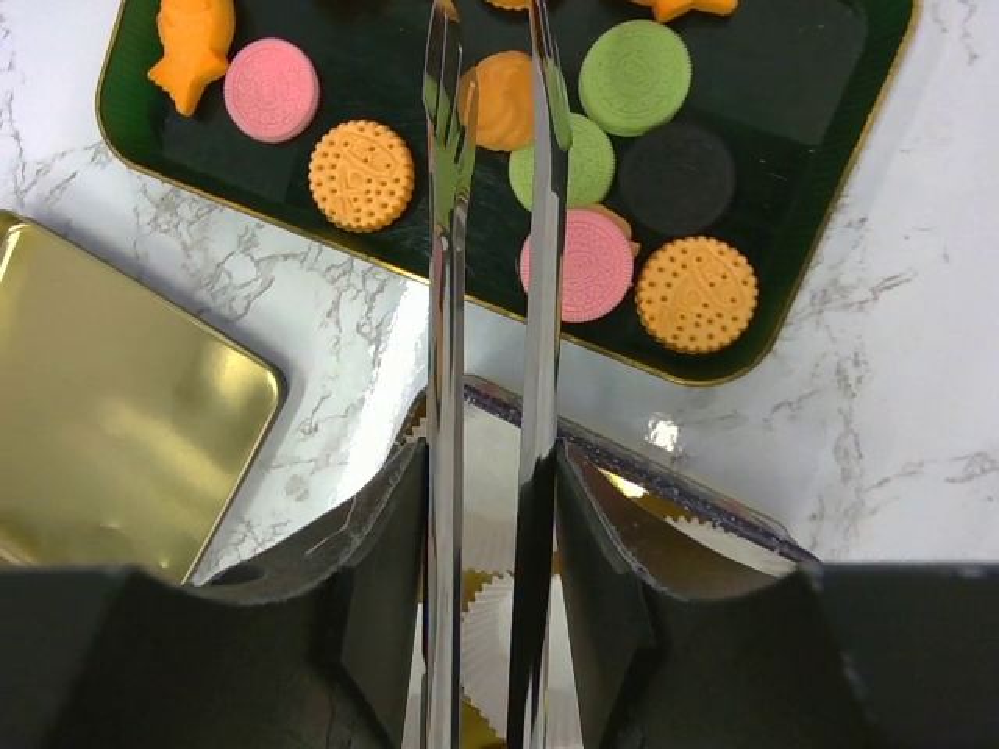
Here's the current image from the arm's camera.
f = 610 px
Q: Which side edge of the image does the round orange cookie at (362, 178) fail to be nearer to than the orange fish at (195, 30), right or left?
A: left
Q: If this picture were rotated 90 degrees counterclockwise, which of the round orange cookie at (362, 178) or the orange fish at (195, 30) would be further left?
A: the orange fish
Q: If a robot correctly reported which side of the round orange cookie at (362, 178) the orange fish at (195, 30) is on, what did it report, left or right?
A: left
